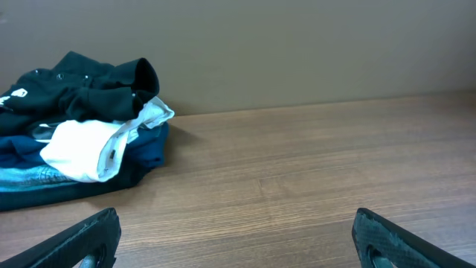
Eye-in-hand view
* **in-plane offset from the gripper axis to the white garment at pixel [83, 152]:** 0.203 m to the left, 0.086 m down
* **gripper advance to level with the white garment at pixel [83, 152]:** 0.200 m
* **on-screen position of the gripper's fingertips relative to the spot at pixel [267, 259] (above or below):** above
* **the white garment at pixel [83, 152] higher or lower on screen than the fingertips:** higher
